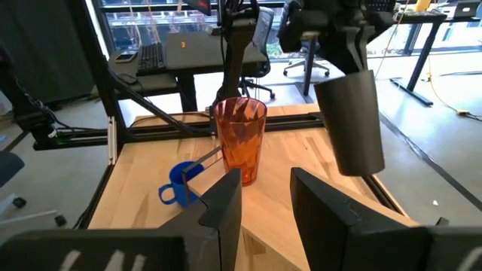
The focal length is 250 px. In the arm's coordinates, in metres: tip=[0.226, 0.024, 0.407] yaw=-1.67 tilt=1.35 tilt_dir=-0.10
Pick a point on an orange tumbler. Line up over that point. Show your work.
Orange tumbler: pixel (239, 112)
Going straight down, the gripper lands: below the image
Error right in the image ≈ -0.024 m
Error up in the image ≈ 0.323 m
Image right, in the arm's axes = (cos(yaw), sin(yaw)) = (cos(-1.67), sin(-1.67)) = (-0.099, -0.995)
Image up, in the arm's axes = (-sin(yaw), cos(yaw)) = (0.995, -0.099)
Move = error right * image right + error up * image up = -0.024 * (-0.099, -0.995) + 0.323 * (0.995, -0.099) = (0.324, -0.008) m
New position = tip + move = (0.226, 0.024) + (0.324, -0.008) = (0.550, 0.016) m
Distance to move = sqrt(0.324^2 + (-0.008)^2) = 0.324 m
Lined up already (within 0.02 m)? 0.324 >= 0.02, so no
